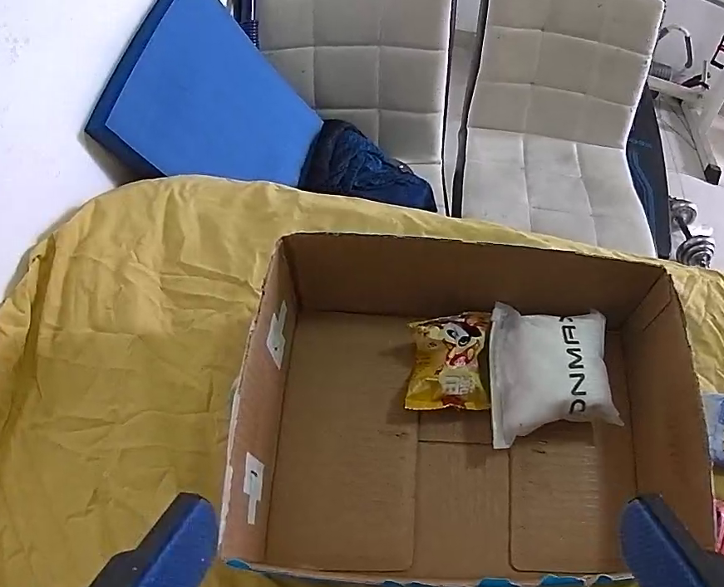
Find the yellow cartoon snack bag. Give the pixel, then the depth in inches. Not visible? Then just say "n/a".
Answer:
450,364, 15.9 inches
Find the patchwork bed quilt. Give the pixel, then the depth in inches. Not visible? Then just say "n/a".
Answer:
n/a
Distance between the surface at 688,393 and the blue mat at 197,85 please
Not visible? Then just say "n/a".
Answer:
They're about 27.0 inches apart.
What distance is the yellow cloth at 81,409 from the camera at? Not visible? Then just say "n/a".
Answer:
Its depth is about 16.7 inches.
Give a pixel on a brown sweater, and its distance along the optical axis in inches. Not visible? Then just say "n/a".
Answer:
n/a
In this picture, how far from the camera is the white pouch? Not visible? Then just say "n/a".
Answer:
Depth: 14.8 inches.
